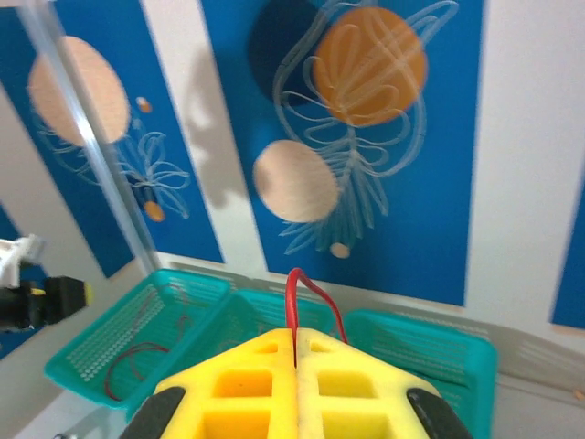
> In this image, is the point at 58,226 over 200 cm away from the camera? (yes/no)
No.
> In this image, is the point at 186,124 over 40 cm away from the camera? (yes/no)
Yes.
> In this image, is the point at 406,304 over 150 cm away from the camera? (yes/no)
No.
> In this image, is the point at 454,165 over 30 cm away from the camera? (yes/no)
Yes.
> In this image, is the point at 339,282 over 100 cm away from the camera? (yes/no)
No.
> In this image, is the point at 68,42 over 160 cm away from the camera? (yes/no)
No.
